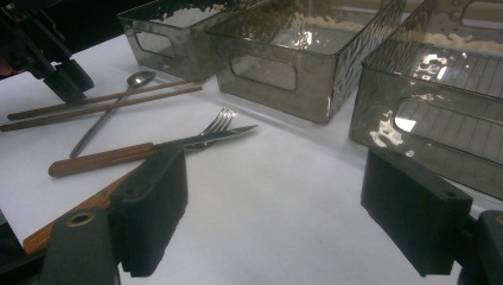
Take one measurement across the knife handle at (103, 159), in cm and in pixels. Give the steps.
Real size ≈ 9.8 cm
Opposite edges: (48, 171), (152, 149)
Size in the image = √((152 − 48)² + (171 − 149)²) = 106 px
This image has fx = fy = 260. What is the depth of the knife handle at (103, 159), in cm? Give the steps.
Depth = focal length × real size / size in the image = 260 × 9.8 / 106 = 24.0 cm
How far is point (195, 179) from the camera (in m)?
0.23
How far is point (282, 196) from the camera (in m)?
0.21
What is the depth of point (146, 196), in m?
0.06
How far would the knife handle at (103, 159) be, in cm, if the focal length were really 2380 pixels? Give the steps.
Depth = focal length × real size / size in the image = 2380 × 9.8 / 106 = 220.0 cm
